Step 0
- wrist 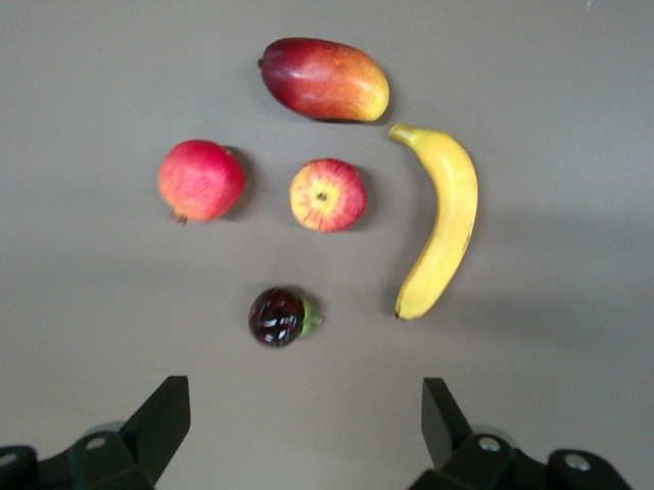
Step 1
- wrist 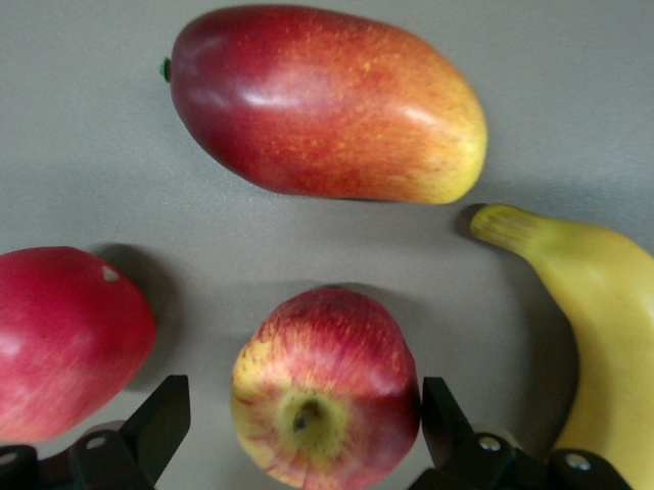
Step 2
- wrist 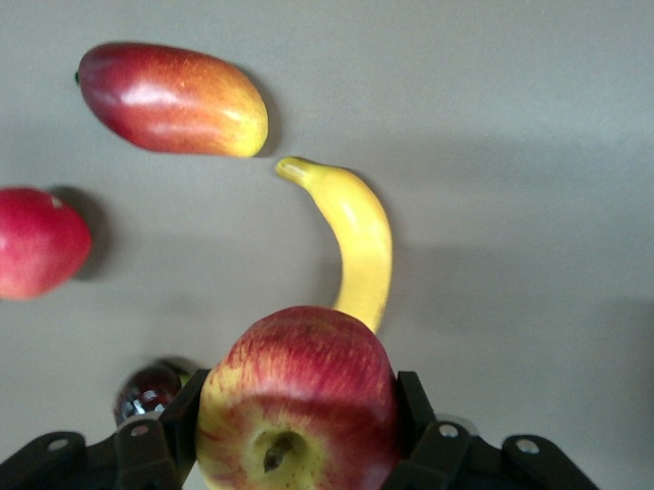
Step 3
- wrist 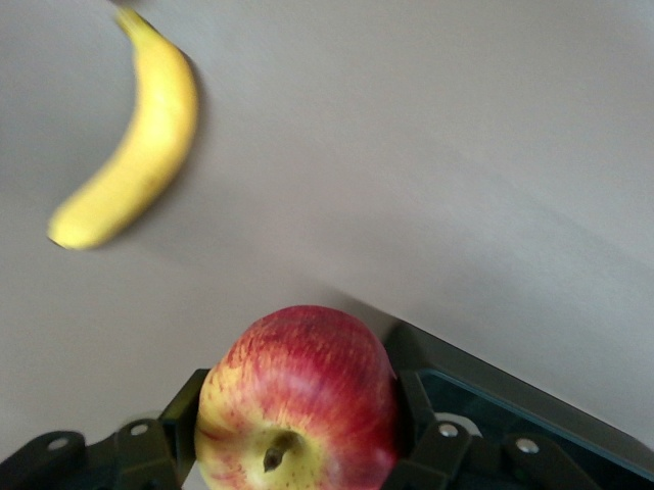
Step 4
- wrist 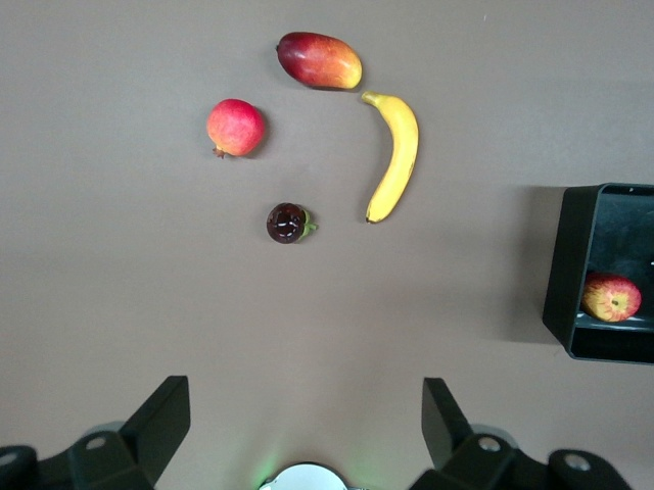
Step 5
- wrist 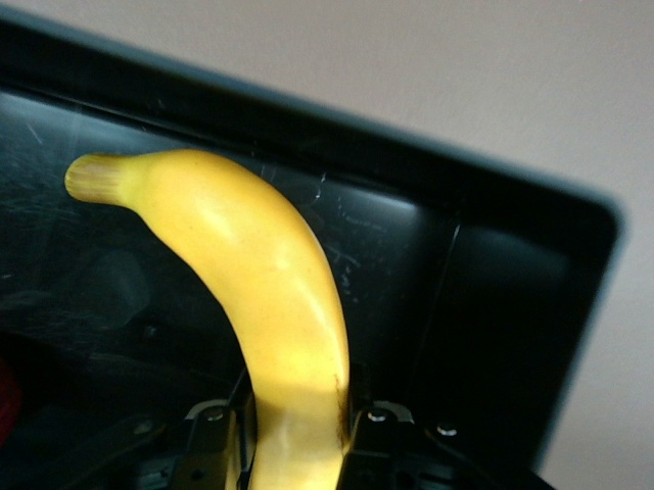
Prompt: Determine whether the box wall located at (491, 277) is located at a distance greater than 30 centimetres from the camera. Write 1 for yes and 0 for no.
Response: 0

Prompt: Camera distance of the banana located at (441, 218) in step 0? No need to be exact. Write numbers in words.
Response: thirty-seven centimetres

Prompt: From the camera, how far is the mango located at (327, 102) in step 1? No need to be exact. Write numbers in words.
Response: thirteen centimetres

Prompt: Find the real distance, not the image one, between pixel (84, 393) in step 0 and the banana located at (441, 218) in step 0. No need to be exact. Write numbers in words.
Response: forty-nine centimetres

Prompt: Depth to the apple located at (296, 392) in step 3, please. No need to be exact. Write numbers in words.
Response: twelve centimetres

